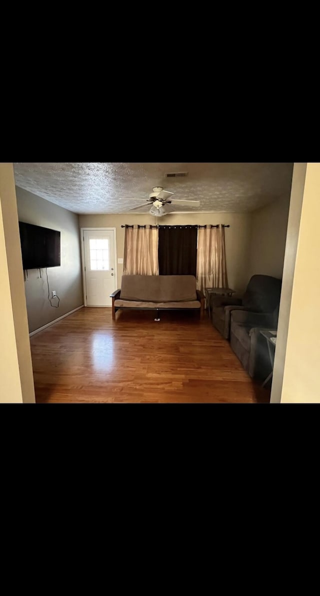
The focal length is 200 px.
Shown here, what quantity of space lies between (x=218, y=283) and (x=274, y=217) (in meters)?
1.74

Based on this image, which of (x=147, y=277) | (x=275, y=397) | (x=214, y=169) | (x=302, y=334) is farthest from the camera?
(x=147, y=277)

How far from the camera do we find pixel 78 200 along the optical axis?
3488 mm

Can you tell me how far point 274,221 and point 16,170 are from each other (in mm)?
3729

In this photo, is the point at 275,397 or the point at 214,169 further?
the point at 214,169

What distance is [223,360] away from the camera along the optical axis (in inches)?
96.3

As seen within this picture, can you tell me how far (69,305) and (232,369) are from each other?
3567 millimetres

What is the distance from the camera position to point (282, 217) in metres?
3.12

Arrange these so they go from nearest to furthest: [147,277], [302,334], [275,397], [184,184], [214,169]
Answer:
1. [302,334]
2. [275,397]
3. [214,169]
4. [184,184]
5. [147,277]

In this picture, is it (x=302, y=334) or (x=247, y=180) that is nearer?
(x=302, y=334)

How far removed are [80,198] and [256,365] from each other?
139 inches

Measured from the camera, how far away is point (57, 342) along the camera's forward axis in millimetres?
2986

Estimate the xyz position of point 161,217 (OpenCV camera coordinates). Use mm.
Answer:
(39, -1791, 4543)

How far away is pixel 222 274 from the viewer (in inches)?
182

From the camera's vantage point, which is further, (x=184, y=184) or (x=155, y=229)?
(x=155, y=229)

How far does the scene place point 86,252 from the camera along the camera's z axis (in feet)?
15.8

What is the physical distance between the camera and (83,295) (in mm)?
4965

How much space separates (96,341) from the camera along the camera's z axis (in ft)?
9.75

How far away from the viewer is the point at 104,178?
249cm

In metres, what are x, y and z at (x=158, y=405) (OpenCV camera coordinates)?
(-0.01, 0.33, 0.62)

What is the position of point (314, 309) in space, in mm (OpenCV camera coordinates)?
(611, 44, 804)

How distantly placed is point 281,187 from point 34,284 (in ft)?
13.1

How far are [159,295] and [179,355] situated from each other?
1.94 m
